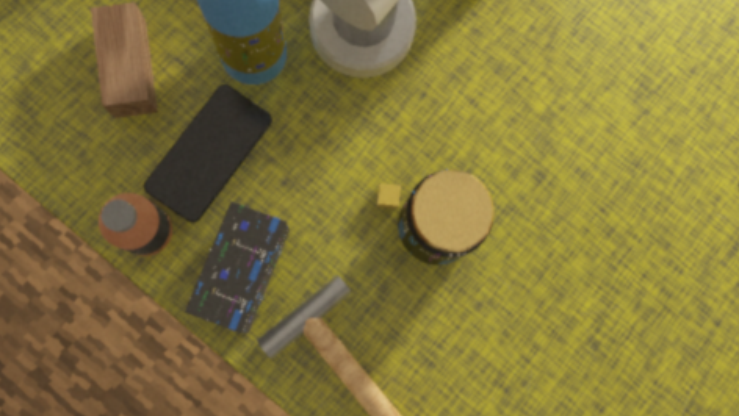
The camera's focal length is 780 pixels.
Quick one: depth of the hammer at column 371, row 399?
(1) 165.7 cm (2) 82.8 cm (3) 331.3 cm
2
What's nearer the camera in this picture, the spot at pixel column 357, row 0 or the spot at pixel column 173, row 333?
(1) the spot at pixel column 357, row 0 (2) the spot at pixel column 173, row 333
1
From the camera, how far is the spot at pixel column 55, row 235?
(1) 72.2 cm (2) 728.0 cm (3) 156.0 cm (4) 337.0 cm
3
